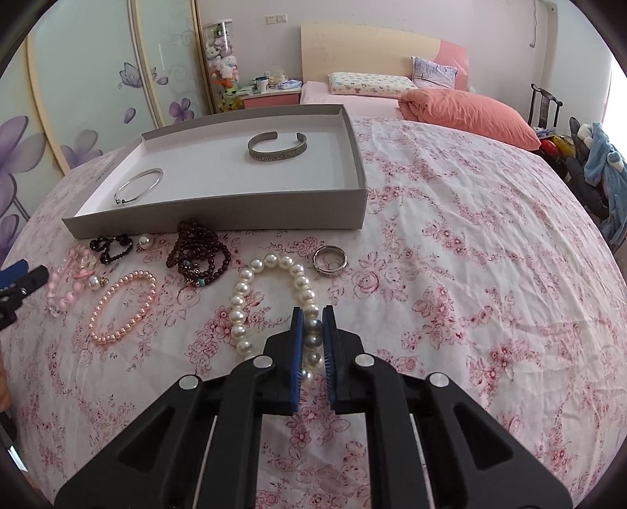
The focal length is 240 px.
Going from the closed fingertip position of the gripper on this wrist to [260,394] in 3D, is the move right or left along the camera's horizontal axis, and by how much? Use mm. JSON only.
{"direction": "left", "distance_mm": 17}

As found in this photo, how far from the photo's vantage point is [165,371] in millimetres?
107

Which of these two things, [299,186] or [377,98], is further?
[377,98]

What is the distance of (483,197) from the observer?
0.641ft

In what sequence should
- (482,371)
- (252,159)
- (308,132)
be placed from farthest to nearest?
(308,132), (252,159), (482,371)

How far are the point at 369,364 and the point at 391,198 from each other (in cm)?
15.5

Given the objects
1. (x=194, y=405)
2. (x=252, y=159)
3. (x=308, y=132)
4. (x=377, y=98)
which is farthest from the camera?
(x=377, y=98)

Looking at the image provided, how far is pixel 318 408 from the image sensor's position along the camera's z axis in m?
0.098

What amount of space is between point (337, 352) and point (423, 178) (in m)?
0.202

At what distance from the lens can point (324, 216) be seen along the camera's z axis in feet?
0.521

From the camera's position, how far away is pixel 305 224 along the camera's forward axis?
0.165m

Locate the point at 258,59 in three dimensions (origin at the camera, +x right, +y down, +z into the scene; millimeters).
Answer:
(-473, -1675, 1535)

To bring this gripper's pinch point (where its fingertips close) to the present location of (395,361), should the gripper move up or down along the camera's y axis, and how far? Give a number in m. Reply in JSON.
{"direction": "down", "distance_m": 0.019}

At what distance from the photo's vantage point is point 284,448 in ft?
0.278

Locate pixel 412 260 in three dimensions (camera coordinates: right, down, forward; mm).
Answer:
(66, 4, 151)

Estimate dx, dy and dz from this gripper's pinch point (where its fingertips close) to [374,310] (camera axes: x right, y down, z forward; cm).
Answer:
(3.3, -0.5, 0.1)

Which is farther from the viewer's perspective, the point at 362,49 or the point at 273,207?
the point at 362,49

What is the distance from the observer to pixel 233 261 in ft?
0.513

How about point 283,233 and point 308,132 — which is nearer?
point 283,233

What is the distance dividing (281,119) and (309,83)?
1.778 meters

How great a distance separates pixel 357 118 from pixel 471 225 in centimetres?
25.0

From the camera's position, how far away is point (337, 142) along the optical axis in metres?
0.259

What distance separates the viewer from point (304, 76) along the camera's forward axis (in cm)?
161.9

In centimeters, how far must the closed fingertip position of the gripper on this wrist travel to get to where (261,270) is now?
4.8

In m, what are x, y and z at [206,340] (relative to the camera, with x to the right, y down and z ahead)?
(-0.060, 0.049, 0.121)

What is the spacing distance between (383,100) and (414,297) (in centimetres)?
159.4

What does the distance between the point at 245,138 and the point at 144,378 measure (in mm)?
288
